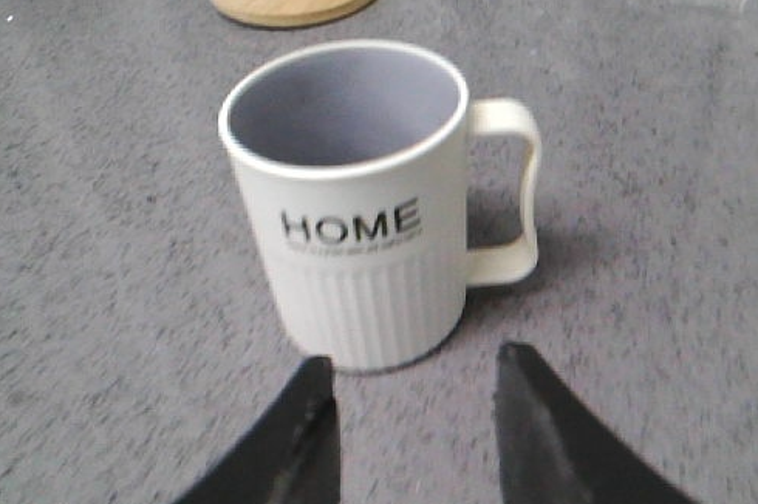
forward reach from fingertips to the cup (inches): 4
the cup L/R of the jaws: left
